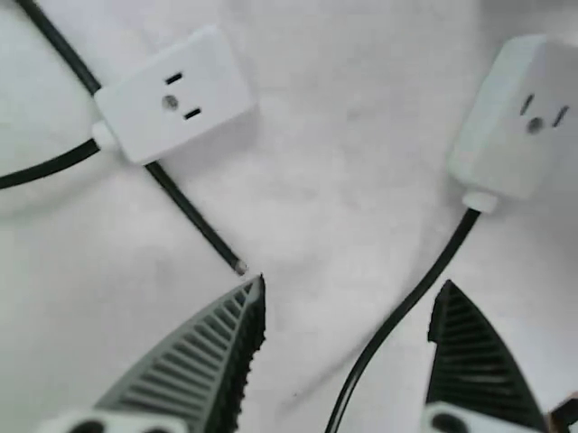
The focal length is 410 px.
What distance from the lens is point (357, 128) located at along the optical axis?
145 millimetres

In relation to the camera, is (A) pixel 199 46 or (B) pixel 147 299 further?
(B) pixel 147 299

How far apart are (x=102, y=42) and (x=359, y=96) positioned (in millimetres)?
87

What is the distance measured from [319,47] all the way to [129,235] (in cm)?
10.1

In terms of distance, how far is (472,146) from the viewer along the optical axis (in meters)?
0.141

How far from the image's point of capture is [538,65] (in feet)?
0.416

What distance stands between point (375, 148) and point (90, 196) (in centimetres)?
10.9

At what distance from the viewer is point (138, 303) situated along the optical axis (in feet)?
0.588

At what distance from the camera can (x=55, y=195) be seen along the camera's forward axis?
6.24 inches

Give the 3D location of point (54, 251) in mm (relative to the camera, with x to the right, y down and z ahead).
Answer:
(-92, 16, 170)

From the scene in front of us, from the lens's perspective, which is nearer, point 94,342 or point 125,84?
point 125,84

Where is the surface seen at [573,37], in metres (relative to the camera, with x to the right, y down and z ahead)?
(0.095, -0.056, 0.131)

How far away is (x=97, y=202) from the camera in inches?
6.27

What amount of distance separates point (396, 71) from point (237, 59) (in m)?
0.053

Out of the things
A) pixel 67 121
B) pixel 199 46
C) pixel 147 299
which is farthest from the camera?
pixel 147 299

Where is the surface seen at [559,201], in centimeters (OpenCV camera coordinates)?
(10.5, -0.4, 15.5)

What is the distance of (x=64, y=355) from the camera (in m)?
0.193

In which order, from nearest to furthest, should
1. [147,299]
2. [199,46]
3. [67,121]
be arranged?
[199,46] < [67,121] < [147,299]

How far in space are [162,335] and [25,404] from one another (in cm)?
8.9

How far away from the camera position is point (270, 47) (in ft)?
0.440

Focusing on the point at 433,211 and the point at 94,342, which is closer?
the point at 433,211

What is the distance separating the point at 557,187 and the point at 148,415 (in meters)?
0.155

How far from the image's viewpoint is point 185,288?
175mm
